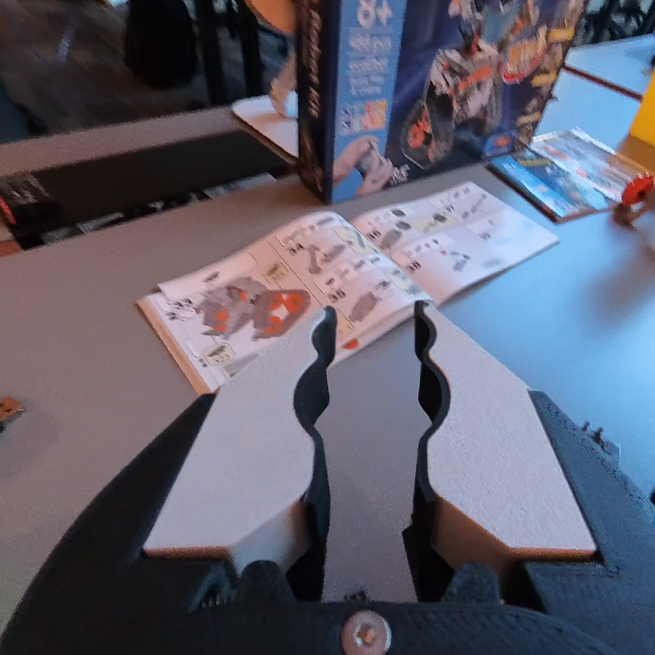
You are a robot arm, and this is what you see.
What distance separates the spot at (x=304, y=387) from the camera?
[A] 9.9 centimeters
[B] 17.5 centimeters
[A] 9.9 centimeters
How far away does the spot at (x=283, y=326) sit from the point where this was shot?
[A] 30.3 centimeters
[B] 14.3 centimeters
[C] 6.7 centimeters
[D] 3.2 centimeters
[A] 30.3 centimeters
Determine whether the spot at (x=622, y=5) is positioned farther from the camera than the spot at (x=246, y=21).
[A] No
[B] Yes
[B] Yes
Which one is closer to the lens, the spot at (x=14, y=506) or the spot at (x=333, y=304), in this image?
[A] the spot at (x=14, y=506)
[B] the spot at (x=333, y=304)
[A] the spot at (x=14, y=506)
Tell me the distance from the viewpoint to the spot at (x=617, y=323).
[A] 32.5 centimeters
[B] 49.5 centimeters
[A] 32.5 centimeters
